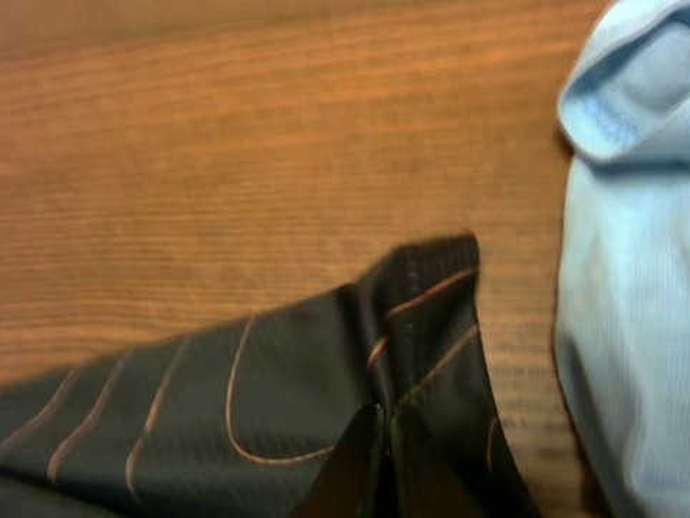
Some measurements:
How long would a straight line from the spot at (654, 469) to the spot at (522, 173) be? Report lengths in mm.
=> Approx. 81 mm
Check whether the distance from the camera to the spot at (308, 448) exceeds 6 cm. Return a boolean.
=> True
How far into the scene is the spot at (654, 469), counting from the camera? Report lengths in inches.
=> Approx. 3.2 in
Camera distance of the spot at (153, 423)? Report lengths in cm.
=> Approx. 11.9 cm
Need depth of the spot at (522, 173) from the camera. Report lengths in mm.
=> Approx. 131 mm
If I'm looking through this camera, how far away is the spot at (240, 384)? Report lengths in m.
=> Approx. 0.119 m
